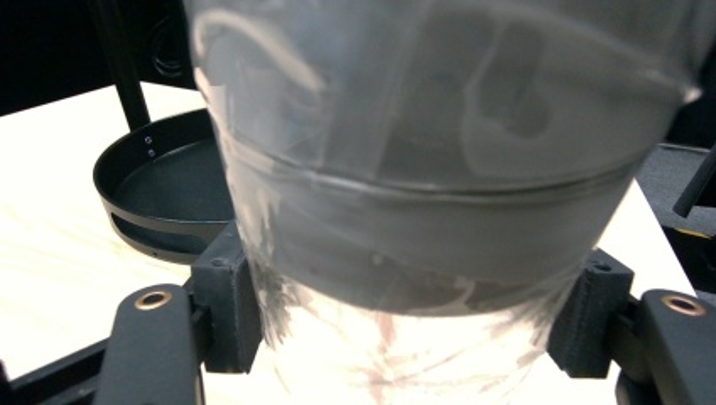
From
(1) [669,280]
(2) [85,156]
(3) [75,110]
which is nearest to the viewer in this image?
(1) [669,280]

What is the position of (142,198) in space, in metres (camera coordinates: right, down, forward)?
(-0.205, -0.004, 0.349)

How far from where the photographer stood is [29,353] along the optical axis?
0.698ft

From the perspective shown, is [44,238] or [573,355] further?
[44,238]

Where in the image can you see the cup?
(421, 167)

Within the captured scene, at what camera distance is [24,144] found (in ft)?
1.440

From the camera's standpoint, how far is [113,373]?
5.1 centimetres

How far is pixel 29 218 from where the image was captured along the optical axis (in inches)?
12.60

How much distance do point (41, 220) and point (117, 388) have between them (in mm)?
363

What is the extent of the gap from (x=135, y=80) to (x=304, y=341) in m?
0.394

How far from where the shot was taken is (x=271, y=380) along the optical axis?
0.665ft

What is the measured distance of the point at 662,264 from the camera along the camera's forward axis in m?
0.285

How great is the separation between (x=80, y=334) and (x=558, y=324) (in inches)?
10.38

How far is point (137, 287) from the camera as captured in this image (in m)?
0.256

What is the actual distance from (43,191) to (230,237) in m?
0.388

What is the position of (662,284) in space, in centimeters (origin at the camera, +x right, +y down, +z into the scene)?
(22.3, 6.0, 26.6)

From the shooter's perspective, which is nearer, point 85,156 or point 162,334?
point 162,334

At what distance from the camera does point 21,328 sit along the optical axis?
0.744 feet
